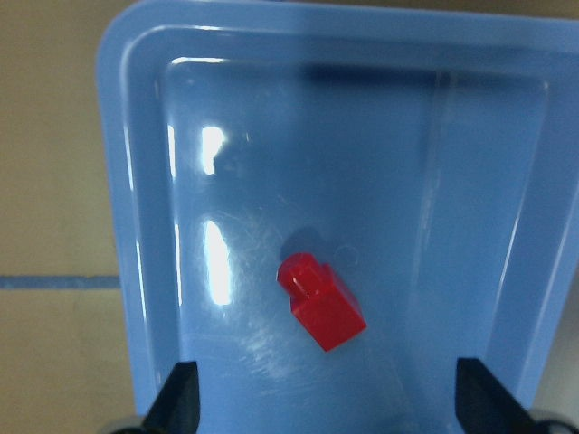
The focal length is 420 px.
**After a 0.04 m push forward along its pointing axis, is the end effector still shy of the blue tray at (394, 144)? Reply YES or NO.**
YES

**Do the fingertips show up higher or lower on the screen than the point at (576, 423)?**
higher

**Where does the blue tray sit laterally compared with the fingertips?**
0.048 m to the right

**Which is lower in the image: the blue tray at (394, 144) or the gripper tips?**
the gripper tips

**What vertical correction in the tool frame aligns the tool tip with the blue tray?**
0.091 m up

